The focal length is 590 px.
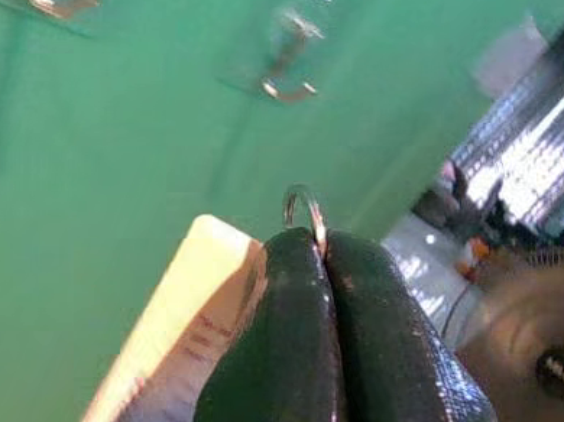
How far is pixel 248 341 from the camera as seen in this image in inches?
2.59

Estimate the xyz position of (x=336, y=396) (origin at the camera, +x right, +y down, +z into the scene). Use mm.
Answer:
(5, 19, 60)

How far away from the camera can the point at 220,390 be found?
0.210 feet

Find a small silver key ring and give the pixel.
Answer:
[308, 203]

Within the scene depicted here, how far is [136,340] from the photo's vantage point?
0.362 feet

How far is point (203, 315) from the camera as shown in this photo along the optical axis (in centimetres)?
10.4

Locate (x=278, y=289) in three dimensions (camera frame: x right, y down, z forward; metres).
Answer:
(0.000, 0.010, 0.071)

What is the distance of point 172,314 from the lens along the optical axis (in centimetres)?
10.7

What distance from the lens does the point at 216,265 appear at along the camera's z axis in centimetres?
10.6

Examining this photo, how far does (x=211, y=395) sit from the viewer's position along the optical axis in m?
0.065

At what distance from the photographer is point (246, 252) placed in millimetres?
106
